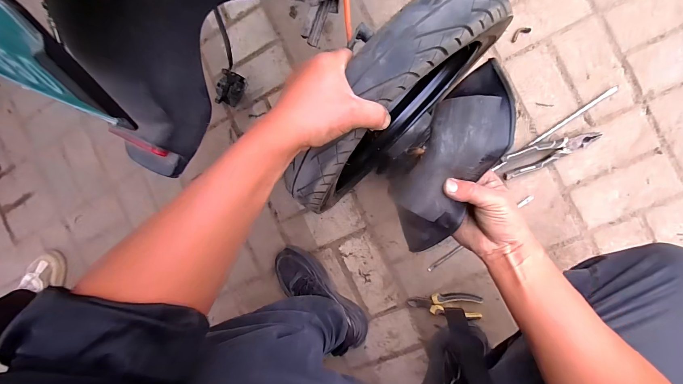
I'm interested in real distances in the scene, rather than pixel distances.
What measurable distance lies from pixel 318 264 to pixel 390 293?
18.1 cm

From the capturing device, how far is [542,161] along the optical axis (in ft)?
1.92

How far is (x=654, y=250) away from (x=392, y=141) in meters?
0.37

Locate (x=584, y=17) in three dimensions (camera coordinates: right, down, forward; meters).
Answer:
(0.486, -0.350, 0.575)

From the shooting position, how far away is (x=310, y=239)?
2.271 feet

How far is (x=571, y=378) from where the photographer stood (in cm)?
26.0

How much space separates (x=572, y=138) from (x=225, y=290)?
851 mm

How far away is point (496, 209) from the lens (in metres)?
0.29

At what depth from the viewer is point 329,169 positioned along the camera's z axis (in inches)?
12.77

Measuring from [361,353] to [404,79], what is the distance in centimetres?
63.6

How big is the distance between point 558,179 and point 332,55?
573 millimetres

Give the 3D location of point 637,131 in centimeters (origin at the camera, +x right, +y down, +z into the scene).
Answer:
(59.1, -12.2, 57.4)

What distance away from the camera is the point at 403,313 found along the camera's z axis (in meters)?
0.66

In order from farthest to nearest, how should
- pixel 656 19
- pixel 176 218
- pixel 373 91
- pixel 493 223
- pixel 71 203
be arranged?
pixel 71 203
pixel 656 19
pixel 493 223
pixel 373 91
pixel 176 218

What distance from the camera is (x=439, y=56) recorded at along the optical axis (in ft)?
0.90

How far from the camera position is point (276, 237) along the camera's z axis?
2.323 feet

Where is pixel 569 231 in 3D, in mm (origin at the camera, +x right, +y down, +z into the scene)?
(475, 82, 598)

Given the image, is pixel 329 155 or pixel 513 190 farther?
pixel 513 190

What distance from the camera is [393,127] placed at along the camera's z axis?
34.6cm

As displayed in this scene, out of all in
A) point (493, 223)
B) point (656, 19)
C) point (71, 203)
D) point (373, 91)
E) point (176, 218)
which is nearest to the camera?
point (176, 218)

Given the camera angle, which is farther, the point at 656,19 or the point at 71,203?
the point at 71,203

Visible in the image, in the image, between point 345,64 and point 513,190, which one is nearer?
point 345,64

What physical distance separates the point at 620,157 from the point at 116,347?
82.6 centimetres
